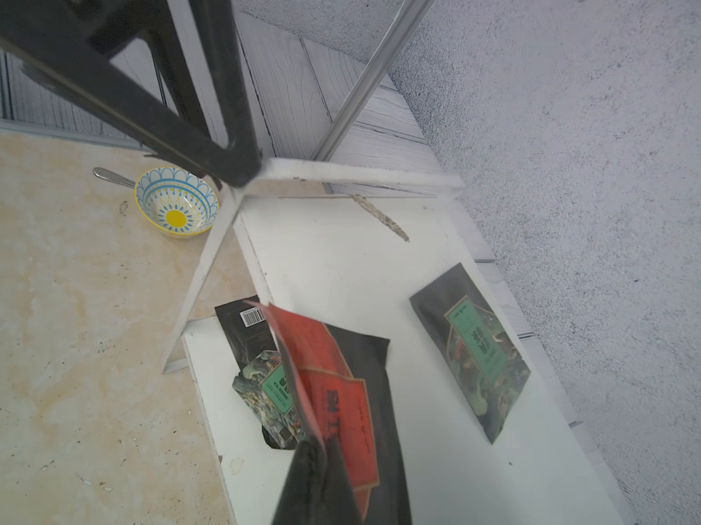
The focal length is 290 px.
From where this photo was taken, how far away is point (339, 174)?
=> 16.1 cm
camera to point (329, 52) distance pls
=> 56.2 cm
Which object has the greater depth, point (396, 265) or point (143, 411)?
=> Point (143, 411)
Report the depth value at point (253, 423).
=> 25.3 cm
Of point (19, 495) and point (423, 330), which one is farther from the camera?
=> Point (19, 495)
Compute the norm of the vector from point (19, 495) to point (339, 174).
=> 41.5 cm
